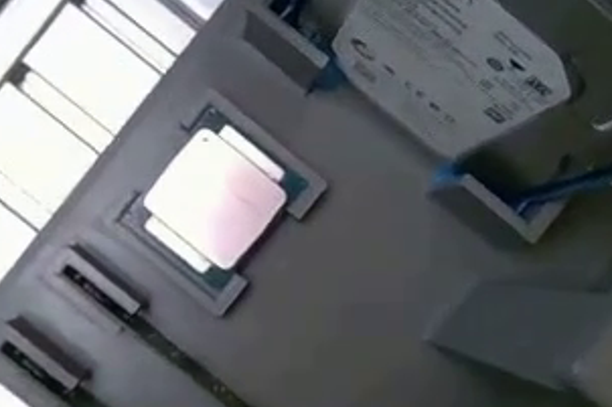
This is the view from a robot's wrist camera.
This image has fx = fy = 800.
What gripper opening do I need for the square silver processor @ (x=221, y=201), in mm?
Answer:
42 millimetres
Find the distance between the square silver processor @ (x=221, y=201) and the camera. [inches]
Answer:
11.6 inches
